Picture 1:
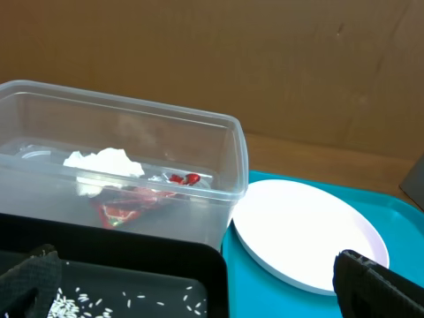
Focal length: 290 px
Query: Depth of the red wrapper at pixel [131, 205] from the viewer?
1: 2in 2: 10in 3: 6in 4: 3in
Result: 2
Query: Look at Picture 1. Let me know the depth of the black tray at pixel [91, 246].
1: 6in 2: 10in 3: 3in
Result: 2
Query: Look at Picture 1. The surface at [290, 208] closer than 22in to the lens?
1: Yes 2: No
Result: 1
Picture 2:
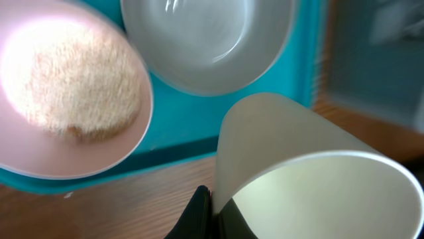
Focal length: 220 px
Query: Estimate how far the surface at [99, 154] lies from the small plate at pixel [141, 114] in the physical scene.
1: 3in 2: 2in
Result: 2
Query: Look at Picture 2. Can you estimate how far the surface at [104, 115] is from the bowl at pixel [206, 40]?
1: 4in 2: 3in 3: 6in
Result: 1
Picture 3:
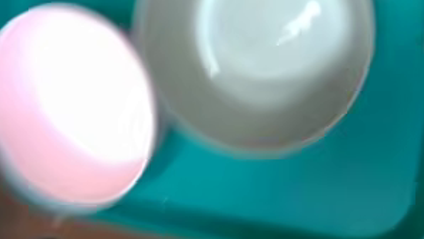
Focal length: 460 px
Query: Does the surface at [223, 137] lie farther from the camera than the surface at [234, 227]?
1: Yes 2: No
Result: 2
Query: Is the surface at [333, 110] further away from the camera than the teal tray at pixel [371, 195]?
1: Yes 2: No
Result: 2
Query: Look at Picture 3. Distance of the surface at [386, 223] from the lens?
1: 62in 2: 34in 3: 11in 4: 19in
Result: 3
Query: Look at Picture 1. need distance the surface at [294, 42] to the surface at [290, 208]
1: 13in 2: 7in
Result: 1
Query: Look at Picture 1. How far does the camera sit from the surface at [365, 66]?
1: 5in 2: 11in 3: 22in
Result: 3
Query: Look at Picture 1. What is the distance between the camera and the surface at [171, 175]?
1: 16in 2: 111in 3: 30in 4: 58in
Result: 1
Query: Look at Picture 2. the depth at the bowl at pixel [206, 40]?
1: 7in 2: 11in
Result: 1
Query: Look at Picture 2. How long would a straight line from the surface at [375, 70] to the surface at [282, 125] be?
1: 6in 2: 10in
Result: 1
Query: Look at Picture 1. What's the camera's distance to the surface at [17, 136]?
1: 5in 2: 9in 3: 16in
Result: 3
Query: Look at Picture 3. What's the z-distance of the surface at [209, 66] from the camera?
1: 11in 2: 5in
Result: 1
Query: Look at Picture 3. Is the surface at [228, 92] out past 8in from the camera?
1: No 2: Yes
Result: 2
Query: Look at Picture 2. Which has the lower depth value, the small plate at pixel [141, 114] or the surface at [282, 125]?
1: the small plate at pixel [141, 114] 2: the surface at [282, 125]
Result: 2
